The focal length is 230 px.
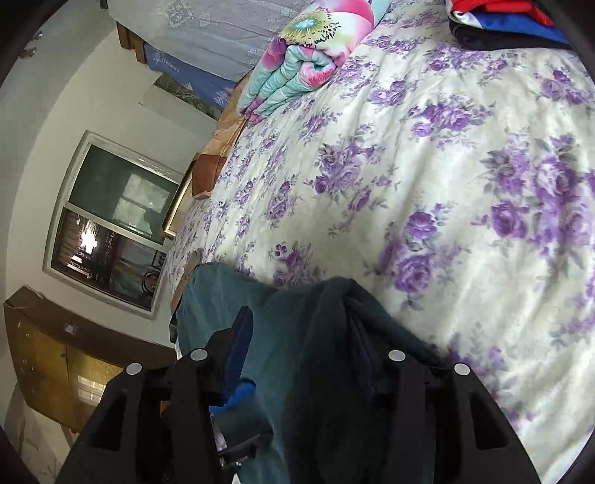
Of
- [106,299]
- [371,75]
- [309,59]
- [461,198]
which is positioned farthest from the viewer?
[106,299]

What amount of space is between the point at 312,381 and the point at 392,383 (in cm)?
4.9

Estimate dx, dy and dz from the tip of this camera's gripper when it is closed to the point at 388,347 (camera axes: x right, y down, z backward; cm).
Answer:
(3.8, 0.5, 4.0)

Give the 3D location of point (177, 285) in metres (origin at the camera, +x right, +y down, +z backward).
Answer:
(-0.348, 0.088, -0.583)

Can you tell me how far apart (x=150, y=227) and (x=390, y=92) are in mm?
1897

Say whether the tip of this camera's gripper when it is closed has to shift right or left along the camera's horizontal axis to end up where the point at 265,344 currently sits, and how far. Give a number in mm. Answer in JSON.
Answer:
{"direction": "left", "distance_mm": 25}

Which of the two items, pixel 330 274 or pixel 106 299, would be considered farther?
pixel 106 299

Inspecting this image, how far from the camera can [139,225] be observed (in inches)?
59.42

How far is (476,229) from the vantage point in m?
0.09

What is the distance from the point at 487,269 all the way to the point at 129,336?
216.1 centimetres

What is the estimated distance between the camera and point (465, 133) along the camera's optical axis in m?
0.10

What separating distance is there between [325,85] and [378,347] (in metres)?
0.35

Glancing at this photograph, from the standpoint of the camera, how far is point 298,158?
0.771ft

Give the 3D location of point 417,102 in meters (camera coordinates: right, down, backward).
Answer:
(0.096, -0.123, -0.137)

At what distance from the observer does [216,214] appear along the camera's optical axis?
45.7cm

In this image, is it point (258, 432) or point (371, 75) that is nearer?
point (258, 432)

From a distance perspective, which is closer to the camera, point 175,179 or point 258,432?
point 258,432

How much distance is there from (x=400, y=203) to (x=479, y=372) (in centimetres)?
10.5

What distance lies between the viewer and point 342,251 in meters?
0.16

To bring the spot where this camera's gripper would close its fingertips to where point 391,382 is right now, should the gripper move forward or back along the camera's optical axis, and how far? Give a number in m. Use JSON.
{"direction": "back", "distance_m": 0.063}

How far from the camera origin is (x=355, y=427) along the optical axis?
0.08 m

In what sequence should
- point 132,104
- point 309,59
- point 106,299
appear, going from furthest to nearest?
point 106,299, point 132,104, point 309,59

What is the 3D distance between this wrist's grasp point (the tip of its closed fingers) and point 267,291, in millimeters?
58

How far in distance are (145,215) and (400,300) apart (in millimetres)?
1935

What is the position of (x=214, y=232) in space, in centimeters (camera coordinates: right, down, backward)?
(-16.9, -4.2, -43.5)

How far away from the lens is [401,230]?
12.5cm

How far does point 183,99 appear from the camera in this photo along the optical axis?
1.27m
